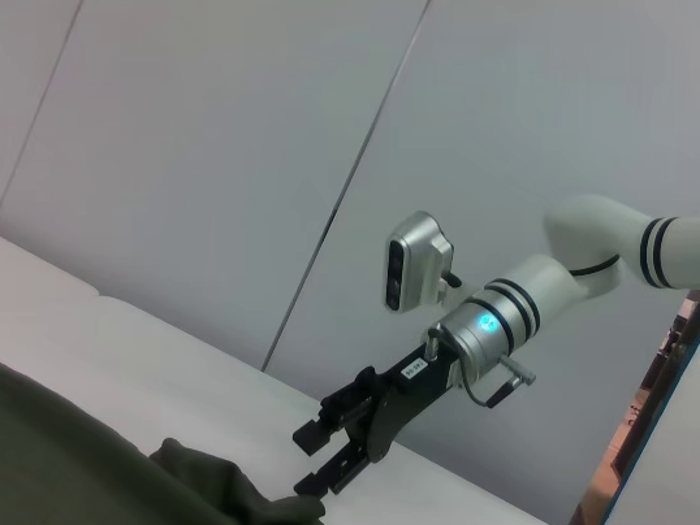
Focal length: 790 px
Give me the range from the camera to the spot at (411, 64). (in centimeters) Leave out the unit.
84
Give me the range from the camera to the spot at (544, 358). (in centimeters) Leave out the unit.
84
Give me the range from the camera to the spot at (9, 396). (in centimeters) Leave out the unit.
54
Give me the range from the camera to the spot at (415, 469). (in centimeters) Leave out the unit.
78
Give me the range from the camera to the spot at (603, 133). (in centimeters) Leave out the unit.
81
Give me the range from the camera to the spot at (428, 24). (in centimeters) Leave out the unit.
84
